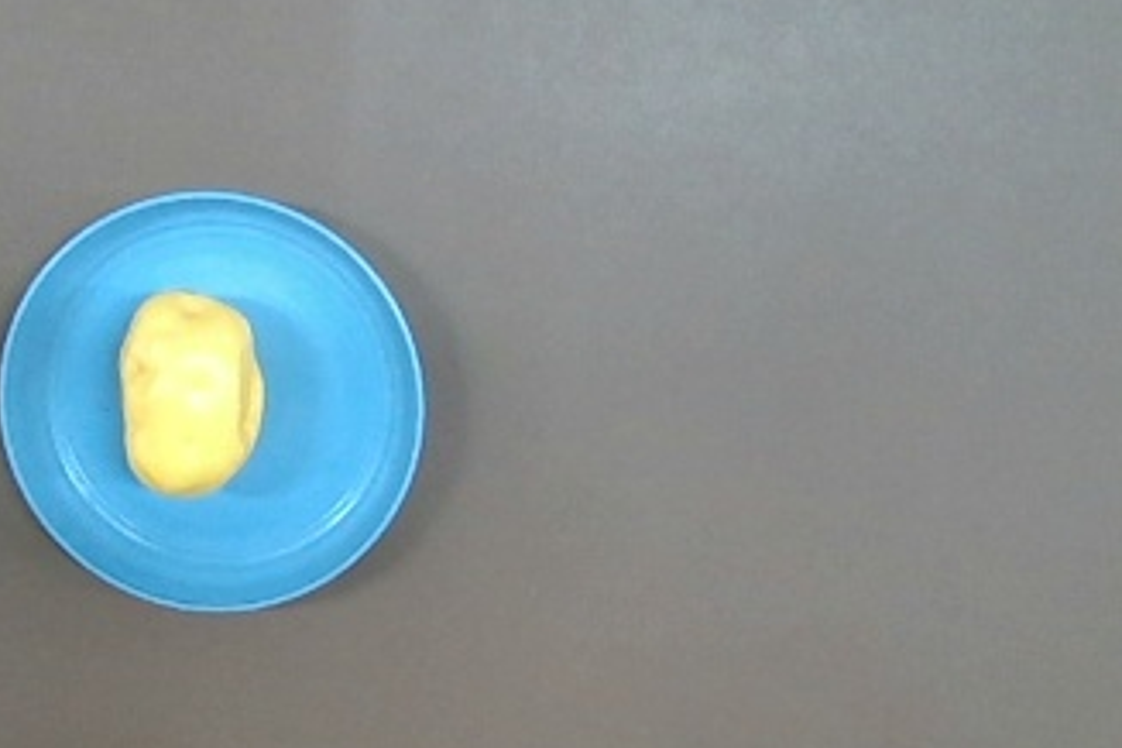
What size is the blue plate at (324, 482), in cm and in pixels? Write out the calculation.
Actual size: about 19.9 cm
Edges: (1, 401), (423, 401)
Size in the image = 423 - 1 = 422 px
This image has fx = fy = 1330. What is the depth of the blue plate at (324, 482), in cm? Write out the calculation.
Depth = focal length * actual size / size in the image = 1330 * 19.9 / 422 = 62.7 cm
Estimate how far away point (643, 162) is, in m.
0.617
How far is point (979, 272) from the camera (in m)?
0.623
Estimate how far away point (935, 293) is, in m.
0.625
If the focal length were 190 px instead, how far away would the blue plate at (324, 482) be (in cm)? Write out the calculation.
Depth = focal length * actual size / size in the image = 190 * 19.9 / 422 = 9.0 cm
